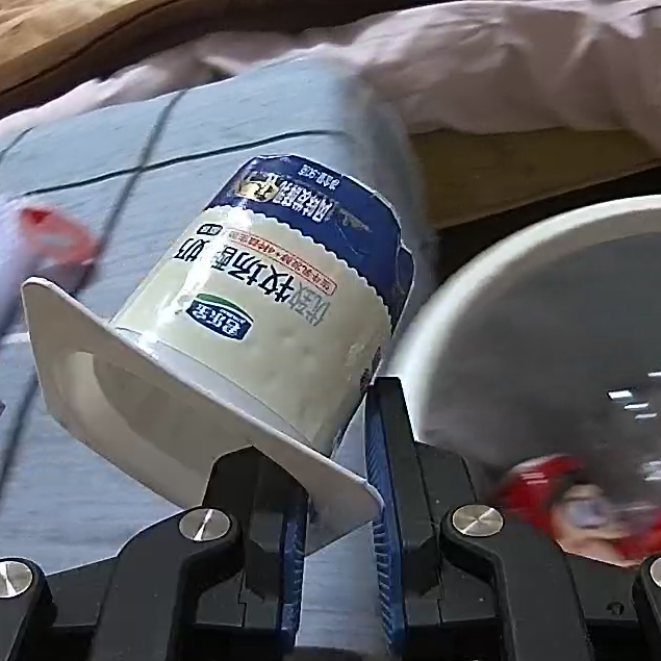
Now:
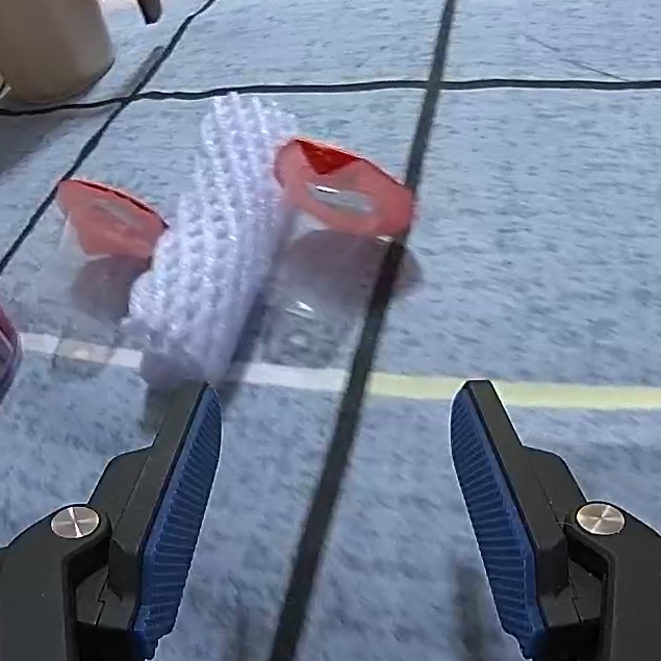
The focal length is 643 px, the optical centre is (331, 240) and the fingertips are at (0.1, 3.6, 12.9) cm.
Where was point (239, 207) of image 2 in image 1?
[2, 254]
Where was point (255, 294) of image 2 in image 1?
[8, 300]
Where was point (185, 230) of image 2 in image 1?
out of view
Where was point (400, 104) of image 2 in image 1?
[116, 185]
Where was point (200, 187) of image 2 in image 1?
out of view
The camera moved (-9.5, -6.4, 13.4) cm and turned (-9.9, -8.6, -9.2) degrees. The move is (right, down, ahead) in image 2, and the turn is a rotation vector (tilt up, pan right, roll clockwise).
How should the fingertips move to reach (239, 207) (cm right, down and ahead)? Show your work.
Match in image 1: (2, 254)
Lens distortion: too large to triangulate
Depth by eye ≈ 20.0 cm
Right of the camera = (x - centre x) · depth / focal length = (239 - 331) · 20.0 / 643 = -2.9 cm
Down from the camera = (y - centre y) · depth / focal length = (207 - 240) · 20.0 / 643 = -1.0 cm
From the fingertips = (right, down, depth) - fingertips = (-2.9, -1.0, 20.0) - (0.1, 3.6, 12.9) = (-3.0, -4.6, 7.1) cm
Would the fingertips close on that exact spot? no
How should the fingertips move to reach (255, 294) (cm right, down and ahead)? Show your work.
Match in image 1: (8, 300)
Lens distortion: noticeable, but triangulation still works here
Corrected for the turn = (8, 300) rotated by (9.9, 8.6, 9.2) degrees = (123, 146)
Shift in y = 146 - 294 = -148 px
Pixels from centre = 146 - 240 = -94 px
Depth = (focal length · move down - pixels from centre · move ahead) / shift = (643 · (-6.4) - (-94) · 13.4) / (-148) = (-4115.2 - (-1259.6)) / (-148) = -2855.6 / (-148) = 19.3 cm
Right of the camera = (x - centre x) · depth / focal length = (255 - 331) · 19.3 / 643 = -2.3 cm
Down from the camera = (y - centre y) · depth / focal length = (294 - 240) · 19.3 / 643 = 1.6 cm
From the fingertips = (right, down, depth) - fingertips = (-2.3, 1.6, 19.3) - (0.1, 3.6, 12.9) = (-2.4, -2.0, 6.4) cm
Would the fingertips close on that exact spot? no
